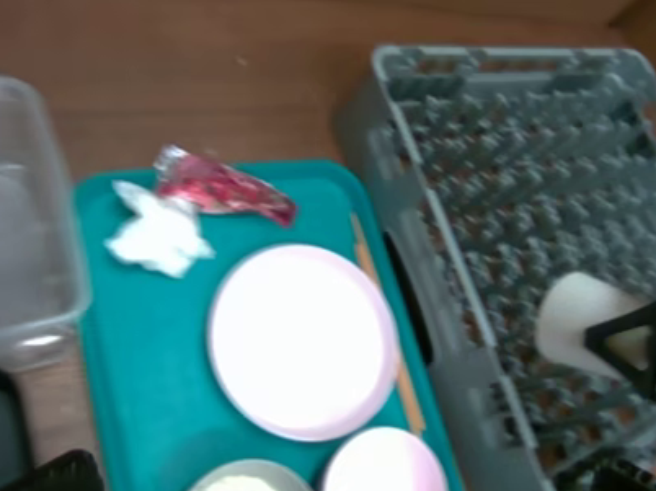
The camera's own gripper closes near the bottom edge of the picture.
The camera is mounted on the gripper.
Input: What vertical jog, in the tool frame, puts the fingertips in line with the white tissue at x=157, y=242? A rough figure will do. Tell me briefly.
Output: Move the gripper 0.09 m down.
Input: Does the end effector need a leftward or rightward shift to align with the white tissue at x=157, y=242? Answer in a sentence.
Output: To line up with the white tissue at x=157, y=242, the gripper must shift left.
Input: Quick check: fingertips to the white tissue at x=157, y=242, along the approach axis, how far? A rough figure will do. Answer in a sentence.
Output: For the fingertips to be even with the white tissue at x=157, y=242, the arm must advance 0.36 m.
